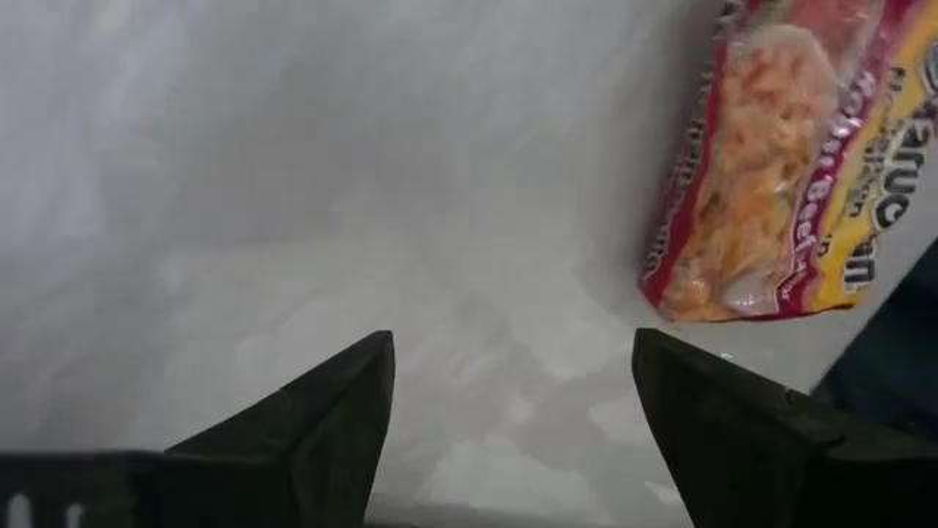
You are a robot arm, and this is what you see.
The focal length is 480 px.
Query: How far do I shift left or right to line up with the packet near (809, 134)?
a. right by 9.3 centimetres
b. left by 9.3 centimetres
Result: a
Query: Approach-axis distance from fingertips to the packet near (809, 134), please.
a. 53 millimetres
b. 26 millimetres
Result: a
